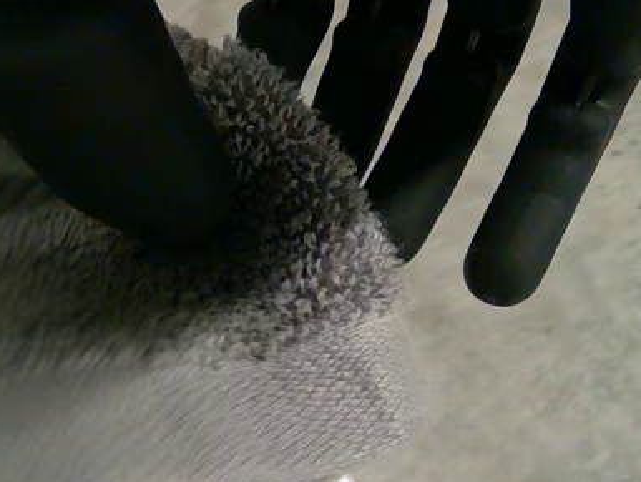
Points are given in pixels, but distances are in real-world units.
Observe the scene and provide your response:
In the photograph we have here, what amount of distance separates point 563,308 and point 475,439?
0.505ft

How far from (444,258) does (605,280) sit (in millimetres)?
142

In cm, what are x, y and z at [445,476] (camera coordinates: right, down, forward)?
(12.6, 23.6, 64.5)

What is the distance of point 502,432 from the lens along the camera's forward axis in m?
0.62

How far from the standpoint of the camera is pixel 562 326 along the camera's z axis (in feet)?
1.96

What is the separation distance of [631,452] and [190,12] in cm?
59.9

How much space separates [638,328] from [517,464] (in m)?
0.17

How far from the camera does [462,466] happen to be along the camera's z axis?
2.095ft

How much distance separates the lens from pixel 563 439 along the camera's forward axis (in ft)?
1.99

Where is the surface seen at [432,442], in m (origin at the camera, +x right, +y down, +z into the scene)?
(0.112, 0.202, 0.646)

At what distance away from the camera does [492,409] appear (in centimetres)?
62.4

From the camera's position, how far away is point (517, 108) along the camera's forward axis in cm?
58.8

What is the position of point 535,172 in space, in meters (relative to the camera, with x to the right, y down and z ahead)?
(0.041, -0.013, 0.126)

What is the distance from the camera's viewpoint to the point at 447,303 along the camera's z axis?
0.62 metres

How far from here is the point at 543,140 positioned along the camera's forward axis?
0.13 meters

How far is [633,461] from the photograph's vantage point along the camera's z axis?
0.59m

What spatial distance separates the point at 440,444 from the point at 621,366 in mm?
184
